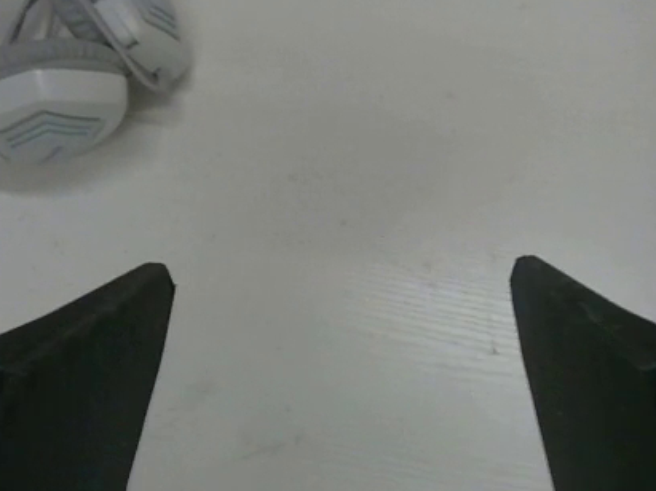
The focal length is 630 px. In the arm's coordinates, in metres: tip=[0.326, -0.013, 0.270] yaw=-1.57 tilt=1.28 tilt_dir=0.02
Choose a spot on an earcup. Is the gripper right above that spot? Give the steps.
Earcup: pixel (2, 62)
Going straight down, the gripper lands at: (390, 385)
Error right in the picture: about -0.212 m
Error up in the picture: about 0.169 m
Picture right, in the arm's axes = (cos(yaw), sin(yaw)) = (cos(-1.57), sin(-1.57)) = (0.001, -1.000)
Picture up, in the arm's axes = (-sin(yaw), cos(yaw)) = (1.000, 0.001)
Move = error right * picture right + error up * picture up = -0.212 * (0.001, -1.000) + 0.169 * (1.000, 0.001) = (0.169, 0.212) m
Target = tip + move = (0.326, -0.013) + (0.169, 0.212) = (0.495, 0.199) m
Distance to move = sqrt(0.169^2 + 0.212^2) = 0.271 m
Lined up (within 0.02 m)? 0.271 >= 0.02, so no
